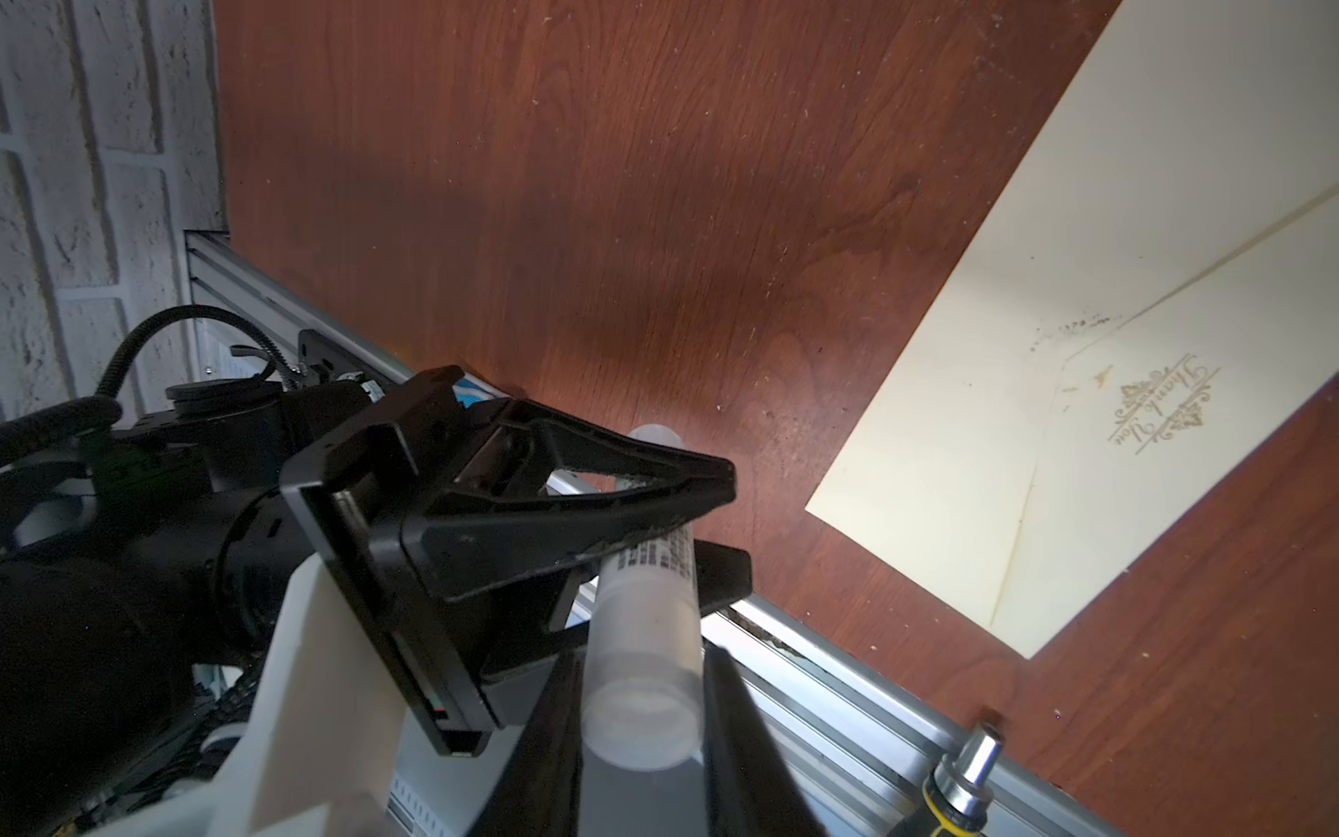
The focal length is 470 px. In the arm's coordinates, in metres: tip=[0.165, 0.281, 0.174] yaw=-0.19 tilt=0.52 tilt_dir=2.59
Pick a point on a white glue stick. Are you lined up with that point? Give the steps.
White glue stick: pixel (644, 649)
Spot straight below the gripper: (636, 676)
Error right in the image: about 0.002 m
Error up in the image: about 0.009 m
Image right, in the arm's axes = (cos(yaw), sin(yaw)) = (cos(-0.19), sin(-0.19)) = (0.982, -0.189)
Image up, in the arm's axes = (-sin(yaw), cos(yaw)) = (0.189, 0.982)
Move = error right * image right + error up * image up = 0.002 * (0.982, -0.189) + 0.009 * (0.189, 0.982) = (0.004, 0.008) m
New position = tip + move = (0.165, 0.281) + (0.004, 0.008) = (0.169, 0.289) m
Length of the move = sqrt(0.004^2 + 0.008^2) = 0.009 m
Lined up (within 0.02 m)? 0.009 < 0.02, so yes
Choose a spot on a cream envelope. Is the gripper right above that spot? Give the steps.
Cream envelope: pixel (1174, 181)
Spot straight below the gripper: (636, 676)
Error right in the image: about 0.115 m
Error up in the image: about 0.099 m
Image right, in the arm's axes = (cos(yaw), sin(yaw)) = (cos(-0.19), sin(-0.19)) = (0.982, -0.189)
Image up, in the arm's axes = (-sin(yaw), cos(yaw)) = (0.189, 0.982)
Move = error right * image right + error up * image up = 0.115 * (0.982, -0.189) + 0.099 * (0.189, 0.982) = (0.132, 0.075) m
New position = tip + move = (0.165, 0.281) + (0.132, 0.075) = (0.297, 0.356) m
Length of the move = sqrt(0.132^2 + 0.075^2) = 0.152 m
Lined up (within 0.02 m)? 0.152 >= 0.02, so no
